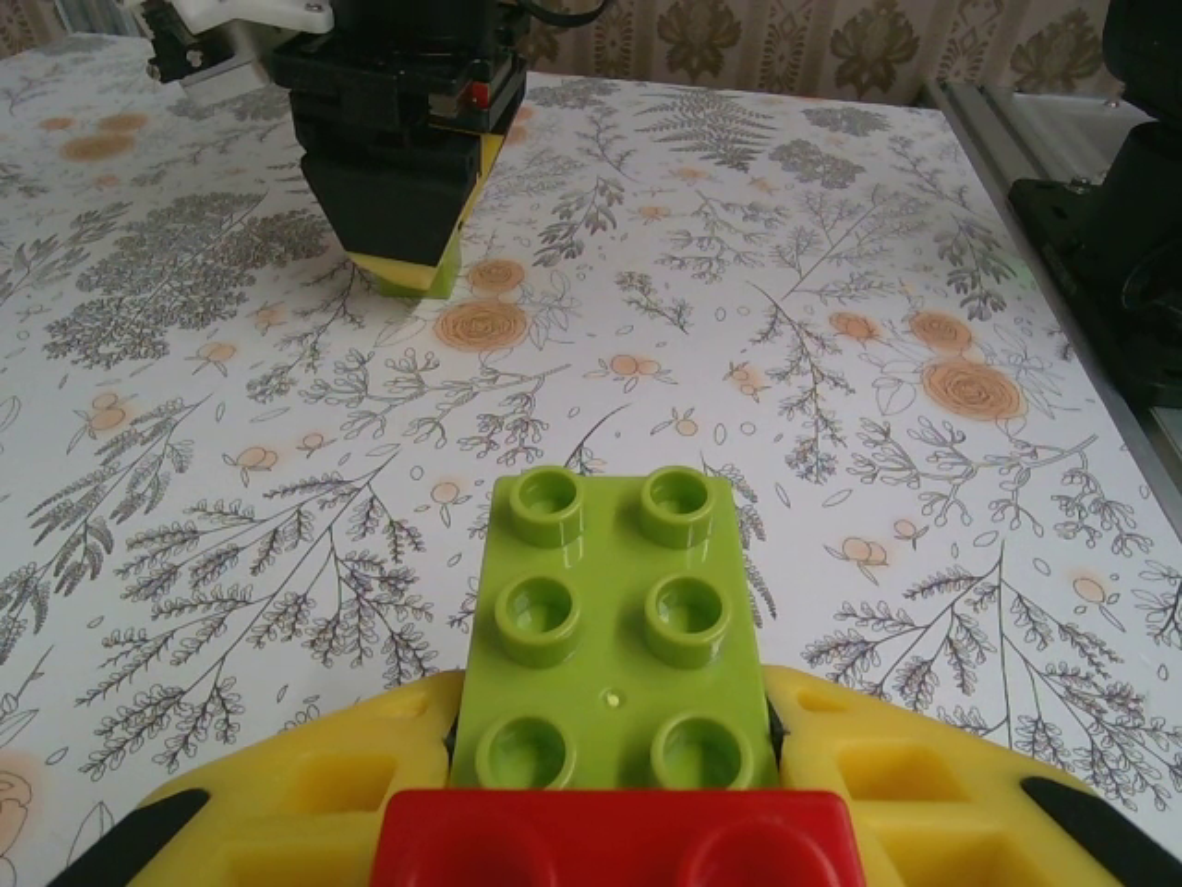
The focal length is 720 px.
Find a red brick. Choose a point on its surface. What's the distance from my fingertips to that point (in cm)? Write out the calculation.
Where the fingertips would meet: at (611, 707), depth ≈ 9.4 cm
Red brick: at (619, 841), depth ≈ 5.3 cm
Forward = object depth - fingertip depth = 5.3 - 9.4 = -4.1 cm
Right of the fingertips ≈ 0.0 cm
Down from the fingertips ≈ -0.5 cm
Straight-line distance = √(forward² + right² + down²) = √((-4.1)² + 0.0² + (-0.5)²) = 4.1 cm
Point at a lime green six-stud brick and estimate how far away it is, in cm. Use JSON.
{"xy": [619, 619], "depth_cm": 8.0}
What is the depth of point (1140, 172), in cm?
30.9
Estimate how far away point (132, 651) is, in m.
0.191
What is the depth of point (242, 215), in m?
0.373
